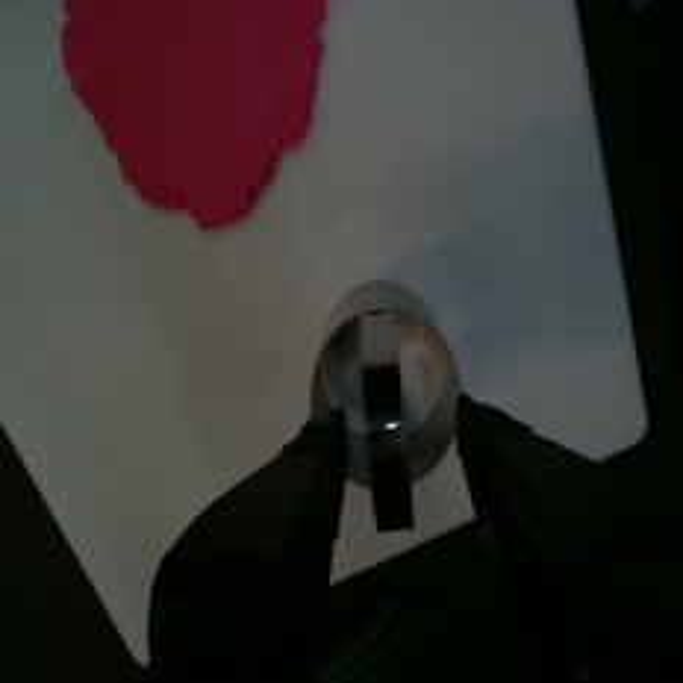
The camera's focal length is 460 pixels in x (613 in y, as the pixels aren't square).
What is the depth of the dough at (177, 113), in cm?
17.3
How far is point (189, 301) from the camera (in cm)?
19.1
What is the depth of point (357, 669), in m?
0.215
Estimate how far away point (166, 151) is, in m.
0.175
